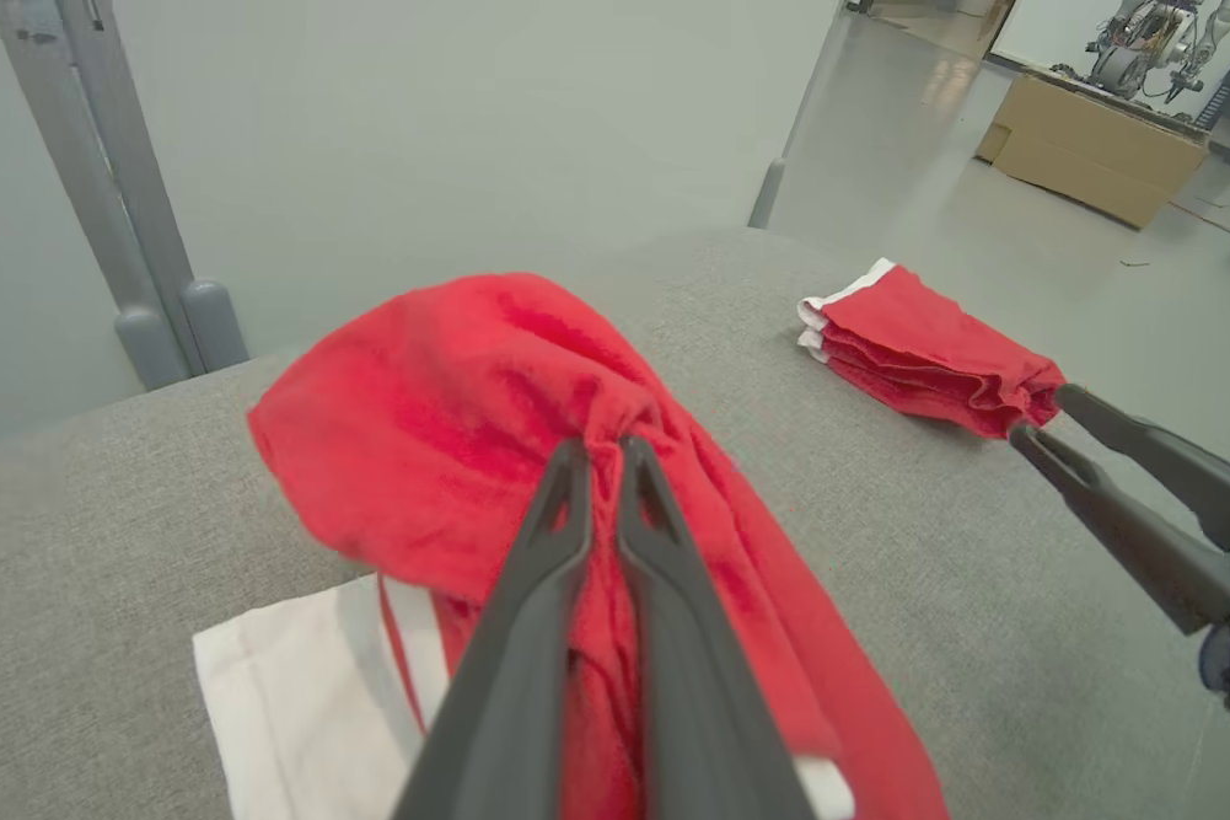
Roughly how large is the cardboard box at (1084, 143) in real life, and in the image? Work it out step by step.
Actual size ≈ 61.9 cm
Edge pixels: (999, 109), (1184, 184)
Size in the image = √((1184 - 999)² + (184 - 109)²) = 200 px
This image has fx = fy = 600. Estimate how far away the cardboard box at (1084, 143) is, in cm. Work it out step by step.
Distance = focal length · actual size / size in the image = 600 · 61.9 / 200 = 185.7 cm
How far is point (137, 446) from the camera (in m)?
0.304
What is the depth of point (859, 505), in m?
0.337
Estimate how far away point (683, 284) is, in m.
0.487
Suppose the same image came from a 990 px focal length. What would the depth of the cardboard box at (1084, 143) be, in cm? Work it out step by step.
Distance = focal length · actual size / size in the image = 990 · 61.9 / 200 = 306.4 cm
